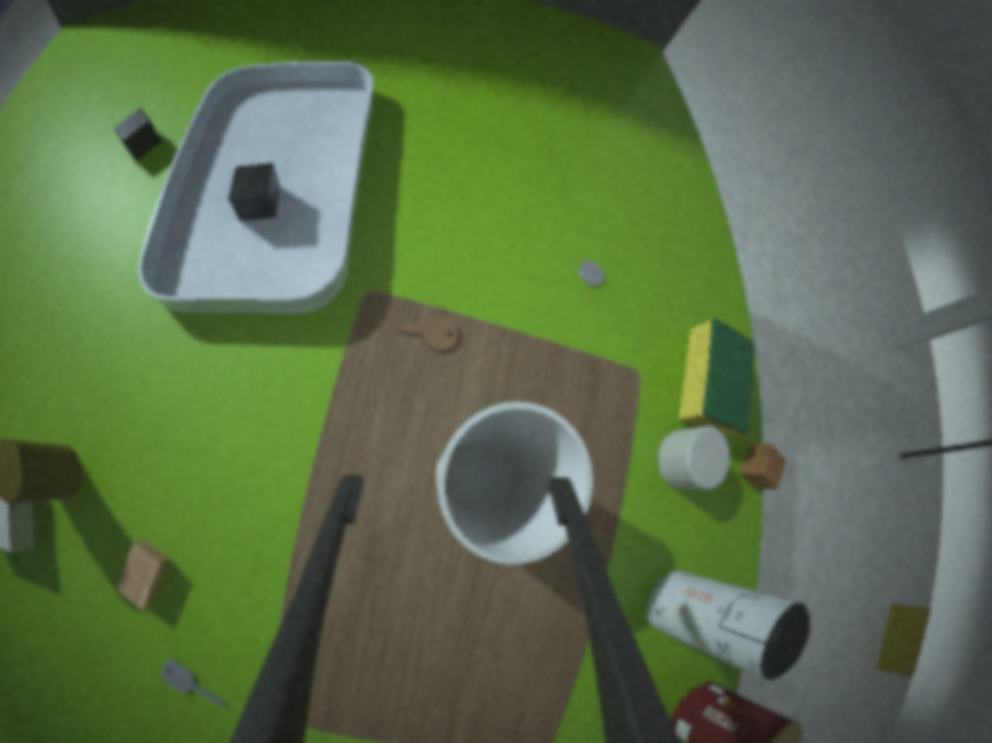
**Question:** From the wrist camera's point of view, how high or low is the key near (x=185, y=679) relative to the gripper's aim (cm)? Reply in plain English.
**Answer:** Looks like 19.2 cm down.

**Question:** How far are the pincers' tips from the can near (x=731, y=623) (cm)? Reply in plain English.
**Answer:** 21.6 cm, roughly.

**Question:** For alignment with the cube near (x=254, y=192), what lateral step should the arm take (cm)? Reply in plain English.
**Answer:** It's 14.5 cm to the left.

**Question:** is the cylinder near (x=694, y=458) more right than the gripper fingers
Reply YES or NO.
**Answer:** YES

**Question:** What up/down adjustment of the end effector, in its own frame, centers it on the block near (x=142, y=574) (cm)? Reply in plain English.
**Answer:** Jog 11.3 cm down.

